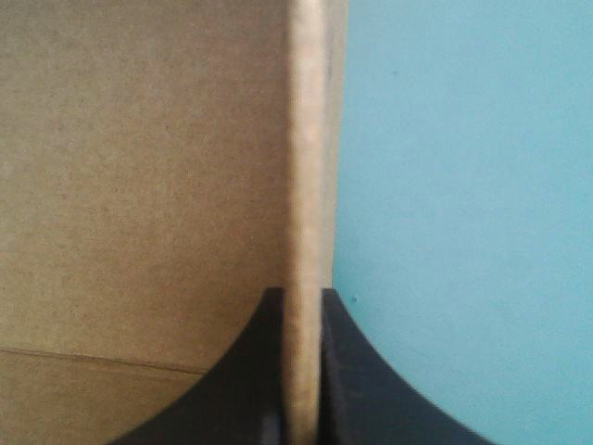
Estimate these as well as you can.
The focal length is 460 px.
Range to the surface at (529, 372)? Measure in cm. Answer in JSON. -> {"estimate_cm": 32.3}
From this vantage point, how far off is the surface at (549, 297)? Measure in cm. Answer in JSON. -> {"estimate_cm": 32.9}
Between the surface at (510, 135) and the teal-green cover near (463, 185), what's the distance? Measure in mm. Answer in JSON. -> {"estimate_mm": 51}
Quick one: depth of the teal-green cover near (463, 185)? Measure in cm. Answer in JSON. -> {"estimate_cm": 34.3}
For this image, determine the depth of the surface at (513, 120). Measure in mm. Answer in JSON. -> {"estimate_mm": 346}
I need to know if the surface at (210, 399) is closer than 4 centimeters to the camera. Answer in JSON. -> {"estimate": false}
